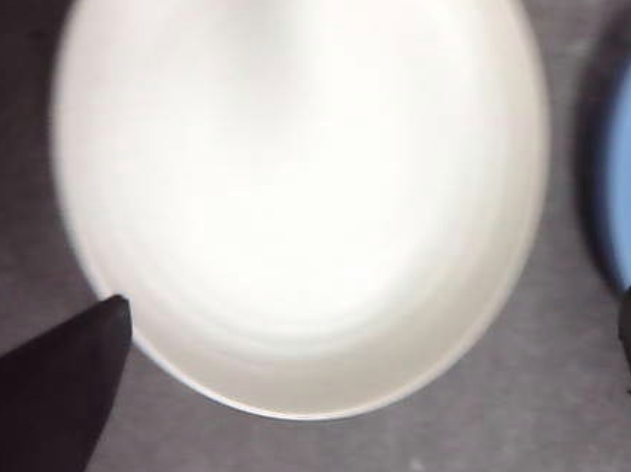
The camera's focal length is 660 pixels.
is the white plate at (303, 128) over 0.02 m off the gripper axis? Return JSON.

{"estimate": true}

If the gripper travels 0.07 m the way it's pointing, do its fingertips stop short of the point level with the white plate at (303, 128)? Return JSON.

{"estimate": true}

